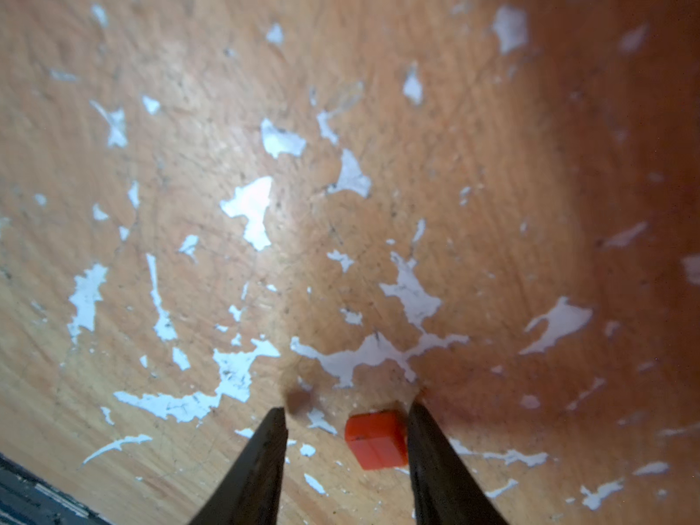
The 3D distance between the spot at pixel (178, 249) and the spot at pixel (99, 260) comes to 2.5 centimetres.
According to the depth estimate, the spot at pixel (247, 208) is 6.8 centimetres from the camera.
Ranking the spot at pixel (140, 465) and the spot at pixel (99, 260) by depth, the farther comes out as the spot at pixel (140, 465).
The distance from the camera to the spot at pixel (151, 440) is 12.1 centimetres.
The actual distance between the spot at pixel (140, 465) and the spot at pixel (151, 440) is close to 2.4 centimetres.
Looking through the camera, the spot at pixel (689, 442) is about 9.1 centimetres away.
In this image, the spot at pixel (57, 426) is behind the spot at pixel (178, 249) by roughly 4.8 centimetres.
